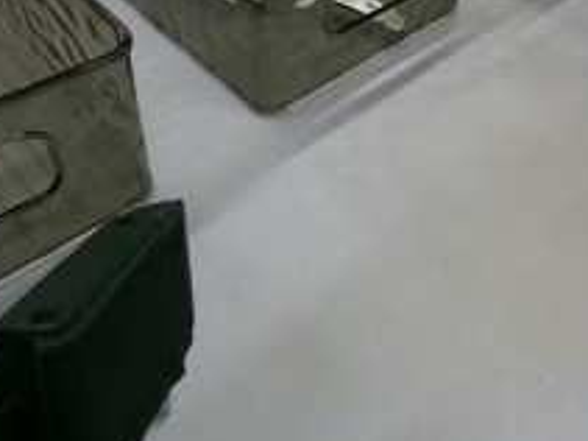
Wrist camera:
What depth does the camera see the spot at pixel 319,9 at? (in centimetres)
24.9 centimetres

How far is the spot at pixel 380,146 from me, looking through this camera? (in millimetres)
275 millimetres

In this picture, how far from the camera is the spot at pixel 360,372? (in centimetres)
21.3 centimetres

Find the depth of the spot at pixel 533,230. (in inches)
9.9 inches

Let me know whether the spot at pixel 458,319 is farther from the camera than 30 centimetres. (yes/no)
No

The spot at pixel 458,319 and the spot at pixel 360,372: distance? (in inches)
1.7 inches

